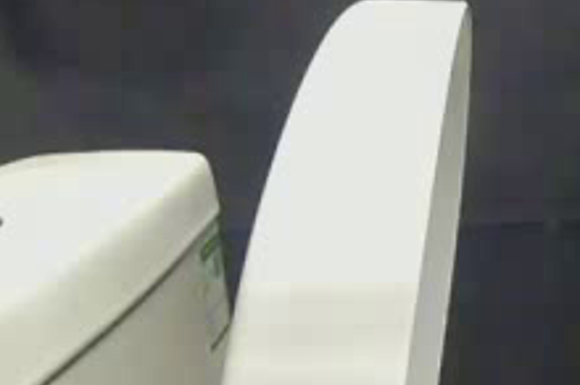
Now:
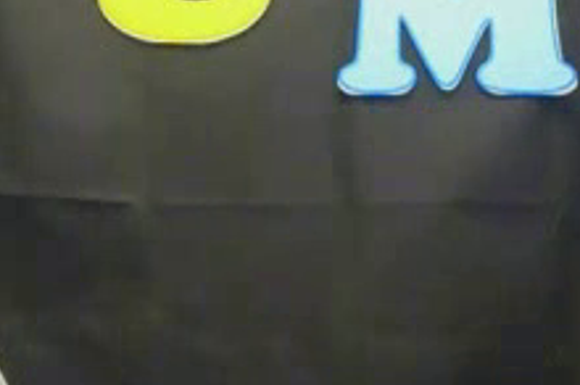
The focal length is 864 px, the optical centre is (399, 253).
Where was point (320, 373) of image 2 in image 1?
[514, 138]
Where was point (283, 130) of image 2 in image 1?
out of view
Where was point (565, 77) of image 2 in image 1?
out of view
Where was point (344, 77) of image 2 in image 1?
out of view
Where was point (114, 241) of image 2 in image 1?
out of view
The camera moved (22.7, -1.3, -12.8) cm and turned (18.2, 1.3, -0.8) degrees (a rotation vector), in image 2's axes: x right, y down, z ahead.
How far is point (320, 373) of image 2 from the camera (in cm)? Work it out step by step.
Match in image 1: (514, 138)
Lens distortion: too large to triangulate
Estimated depth ≈ 118.7 cm
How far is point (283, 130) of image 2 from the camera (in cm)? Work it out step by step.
Match in image 1: out of view, so can't triangulate
Estimated depth ≈ 125.5 cm
